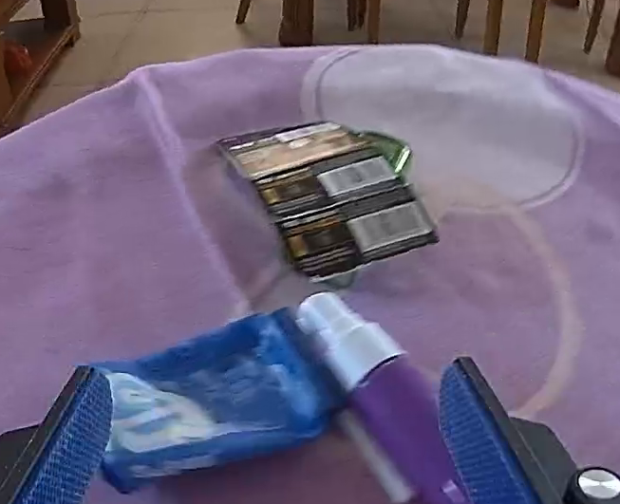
Of the pair the silver cap located at (x=354, y=341) and the purple tablecloth located at (x=99, y=275), the one farther out is the purple tablecloth.
The blue tissue packet located at (x=217, y=413) has a depth from the camera of 6.3 inches.
The spot at pixel (x=92, y=28) appears at a camera distance of 83.1 inches.
Along the camera's viewing axis, the spot at pixel (x=140, y=252) is 9.2 inches out.
The spot at pixel (x=508, y=453) is at a depth of 3.3 inches.
